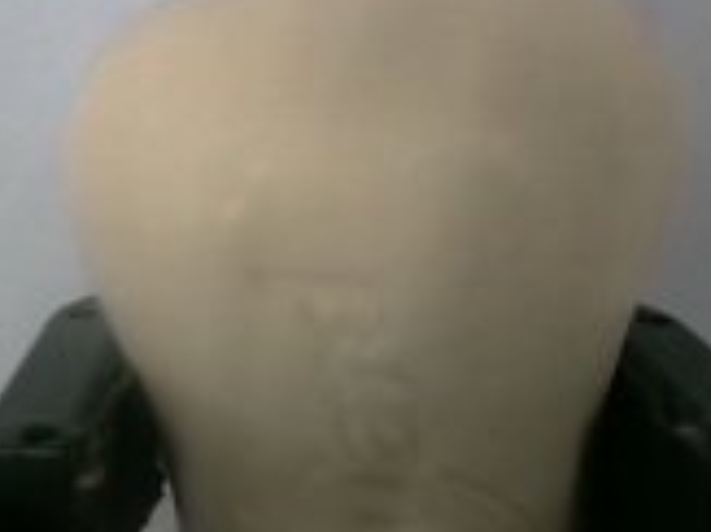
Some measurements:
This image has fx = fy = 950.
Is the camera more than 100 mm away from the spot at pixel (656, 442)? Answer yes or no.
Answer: no
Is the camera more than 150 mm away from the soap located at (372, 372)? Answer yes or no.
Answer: no
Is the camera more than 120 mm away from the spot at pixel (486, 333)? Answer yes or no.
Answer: no
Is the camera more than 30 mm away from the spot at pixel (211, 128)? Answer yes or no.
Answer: yes
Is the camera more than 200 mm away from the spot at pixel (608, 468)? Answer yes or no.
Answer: no
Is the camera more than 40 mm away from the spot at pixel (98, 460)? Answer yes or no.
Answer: yes
